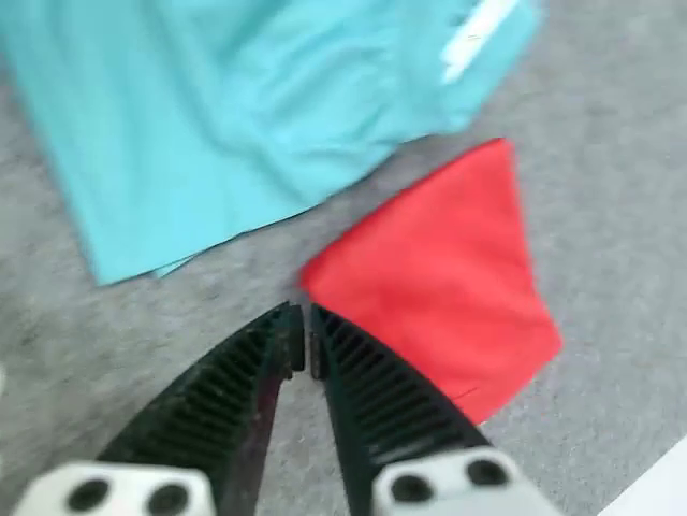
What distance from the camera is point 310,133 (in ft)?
0.76

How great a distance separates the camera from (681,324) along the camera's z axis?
461 millimetres

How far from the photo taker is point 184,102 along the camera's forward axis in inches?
8.01

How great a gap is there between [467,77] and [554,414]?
0.973 ft

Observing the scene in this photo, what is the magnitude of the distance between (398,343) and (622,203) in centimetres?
21.7

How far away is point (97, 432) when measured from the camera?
228 mm

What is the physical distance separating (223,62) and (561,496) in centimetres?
47.2

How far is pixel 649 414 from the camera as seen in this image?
48.8 cm

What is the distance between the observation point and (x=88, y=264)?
0.20 meters

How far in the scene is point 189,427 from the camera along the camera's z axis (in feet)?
0.29

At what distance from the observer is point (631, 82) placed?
0.33 meters

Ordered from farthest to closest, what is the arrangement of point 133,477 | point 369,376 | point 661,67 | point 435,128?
point 661,67
point 435,128
point 369,376
point 133,477

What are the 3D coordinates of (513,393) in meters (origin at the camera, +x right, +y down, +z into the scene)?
(0.115, 0.093, 0.319)

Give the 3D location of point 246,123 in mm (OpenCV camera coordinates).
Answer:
(-40, -57, 217)

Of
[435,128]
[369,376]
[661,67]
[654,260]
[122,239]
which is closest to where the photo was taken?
[369,376]

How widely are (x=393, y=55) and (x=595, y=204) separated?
0.661 ft

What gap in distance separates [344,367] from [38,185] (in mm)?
150

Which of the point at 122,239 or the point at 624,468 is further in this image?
the point at 624,468

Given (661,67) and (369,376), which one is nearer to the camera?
(369,376)

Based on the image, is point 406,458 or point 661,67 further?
point 661,67

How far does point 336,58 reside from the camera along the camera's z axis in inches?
8.90

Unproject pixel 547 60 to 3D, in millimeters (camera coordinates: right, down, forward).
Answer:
(123, -112, 287)

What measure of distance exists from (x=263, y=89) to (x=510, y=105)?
0.15 metres
